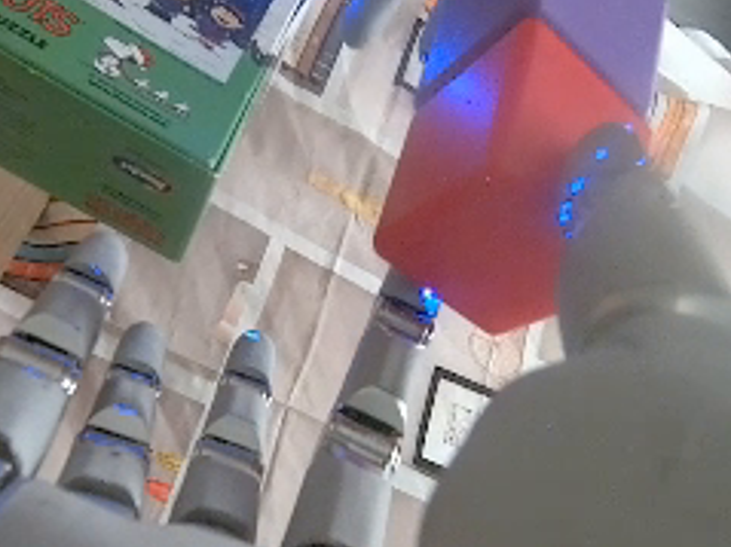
(1) Is the toy at [524, 68] more than 5.8 cm from where the picture was taken? Answer in JSON.
Solution: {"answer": true}
(2) Where in the image do you see the package, and how far from the camera (in centimeters)? Answer in JSON.
Solution: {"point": [47, 13], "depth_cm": 25.8}
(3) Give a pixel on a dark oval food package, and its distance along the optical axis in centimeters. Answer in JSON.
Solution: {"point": null, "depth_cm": null}
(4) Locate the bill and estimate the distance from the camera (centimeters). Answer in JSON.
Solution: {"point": null, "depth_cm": null}
